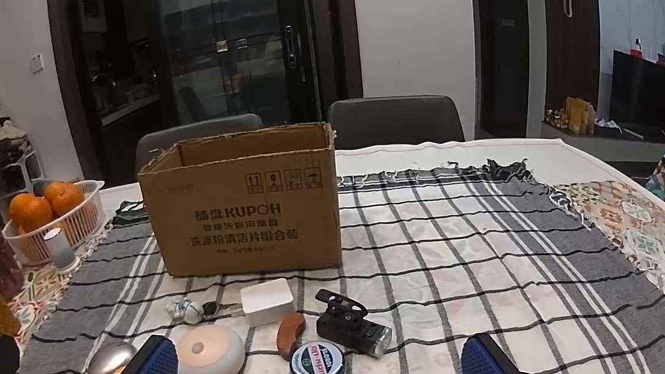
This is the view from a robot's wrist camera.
Q1. If a slot were just wide enough for the white charger to pass through, could the cardboard box at (x=236, y=202) pass through it too? Format: JSON
A1. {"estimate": "no"}

Q2. Would a negative result for the width of the cardboard box at (x=236, y=202) minus the width of the round tin at (x=317, y=365) indicate a calculation mistake? Format: JSON
A2. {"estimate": "yes"}

